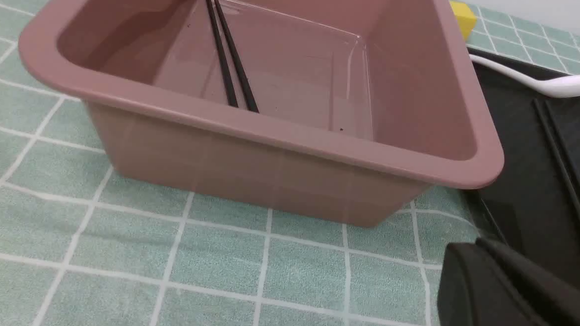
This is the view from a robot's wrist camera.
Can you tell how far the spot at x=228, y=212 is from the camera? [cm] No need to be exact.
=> About 26 centimetres.
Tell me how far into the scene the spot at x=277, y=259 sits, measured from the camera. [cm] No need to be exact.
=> About 25 centimetres.
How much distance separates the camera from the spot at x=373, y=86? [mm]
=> About 384 millimetres.
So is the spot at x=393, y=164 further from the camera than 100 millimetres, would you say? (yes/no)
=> Yes.
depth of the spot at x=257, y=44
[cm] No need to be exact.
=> About 39 centimetres.
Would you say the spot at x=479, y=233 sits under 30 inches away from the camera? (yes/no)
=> Yes.
